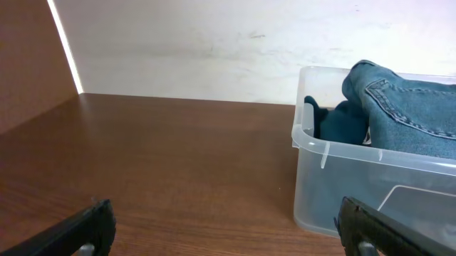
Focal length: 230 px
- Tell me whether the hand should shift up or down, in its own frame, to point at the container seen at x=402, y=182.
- Move the gripper down.
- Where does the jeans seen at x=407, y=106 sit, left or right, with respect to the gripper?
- Right.
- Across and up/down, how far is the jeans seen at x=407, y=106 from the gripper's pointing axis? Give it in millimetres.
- The gripper should go 213 mm to the right and 24 mm down.
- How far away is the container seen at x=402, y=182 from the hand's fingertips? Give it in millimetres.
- 188 mm.
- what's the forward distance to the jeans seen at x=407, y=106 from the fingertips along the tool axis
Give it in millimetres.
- 186 mm more.
